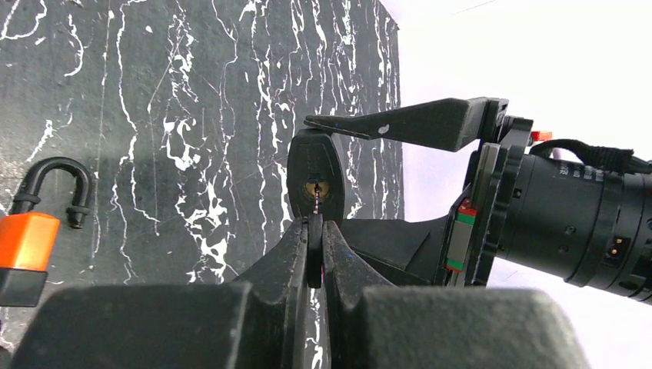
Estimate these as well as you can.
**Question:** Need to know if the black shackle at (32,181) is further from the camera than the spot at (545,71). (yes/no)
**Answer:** No

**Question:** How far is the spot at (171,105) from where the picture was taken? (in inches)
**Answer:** 10in

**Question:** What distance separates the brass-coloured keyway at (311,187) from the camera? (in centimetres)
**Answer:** 17cm

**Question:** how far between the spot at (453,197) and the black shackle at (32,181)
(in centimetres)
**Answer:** 66cm

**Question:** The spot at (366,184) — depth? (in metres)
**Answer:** 0.56m

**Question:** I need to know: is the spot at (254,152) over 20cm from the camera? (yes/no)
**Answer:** Yes

